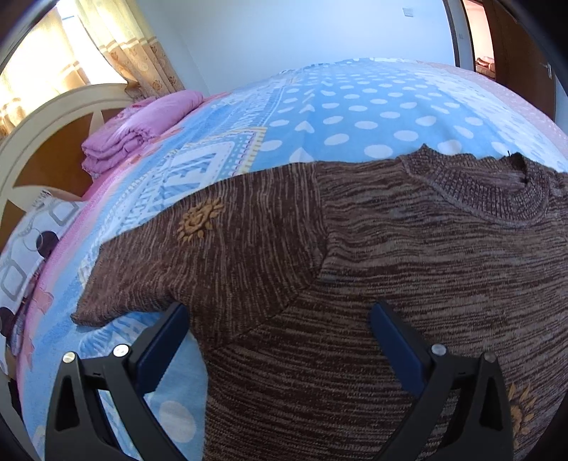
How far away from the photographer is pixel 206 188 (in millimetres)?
227

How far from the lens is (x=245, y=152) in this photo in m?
0.265

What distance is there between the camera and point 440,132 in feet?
0.605

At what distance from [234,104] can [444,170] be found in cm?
57.1

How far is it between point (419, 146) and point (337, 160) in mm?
99

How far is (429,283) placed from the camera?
0.098 meters

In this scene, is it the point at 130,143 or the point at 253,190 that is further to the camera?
the point at 130,143

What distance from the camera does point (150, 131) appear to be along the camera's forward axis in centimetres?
61.3

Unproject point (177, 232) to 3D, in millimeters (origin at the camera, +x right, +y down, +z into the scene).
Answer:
(-98, -9, 198)

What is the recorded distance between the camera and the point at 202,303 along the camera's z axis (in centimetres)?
12.1

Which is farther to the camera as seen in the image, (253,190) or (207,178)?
(207,178)

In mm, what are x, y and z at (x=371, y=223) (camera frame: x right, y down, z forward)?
(63, -12, 135)

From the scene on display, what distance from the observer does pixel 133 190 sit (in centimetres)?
34.7

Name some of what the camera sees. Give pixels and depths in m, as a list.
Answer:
- bed (355,106): 0.289 m
- small brown knit sweater (391,266): 0.113 m

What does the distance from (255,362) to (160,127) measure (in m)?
0.851

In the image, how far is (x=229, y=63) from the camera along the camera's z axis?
1.485 meters

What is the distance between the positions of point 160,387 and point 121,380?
8.1 centimetres

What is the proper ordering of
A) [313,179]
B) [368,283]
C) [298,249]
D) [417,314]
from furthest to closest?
[313,179] > [298,249] > [368,283] > [417,314]
